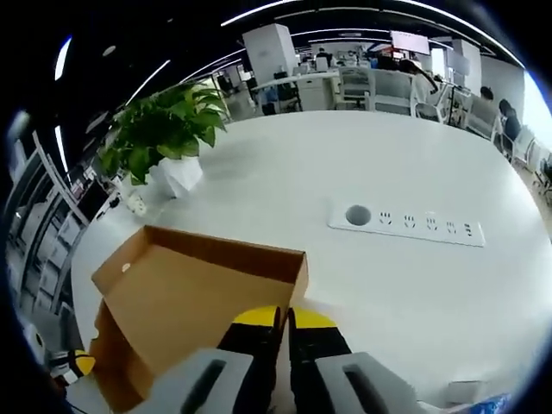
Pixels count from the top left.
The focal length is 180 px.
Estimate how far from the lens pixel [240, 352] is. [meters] In this image, the depth of pixel [240, 352] is roughly 0.060 m.
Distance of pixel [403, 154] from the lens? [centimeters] Pixel [403, 154] sits 35.5 cm from the camera.
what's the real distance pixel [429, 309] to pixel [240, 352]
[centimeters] Pixel [429, 309] and pixel [240, 352] are 22.4 cm apart.
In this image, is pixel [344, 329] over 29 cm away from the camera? no
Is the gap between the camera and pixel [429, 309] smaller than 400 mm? yes
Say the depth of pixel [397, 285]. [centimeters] Pixel [397, 285] sits 18.9 cm from the camera.
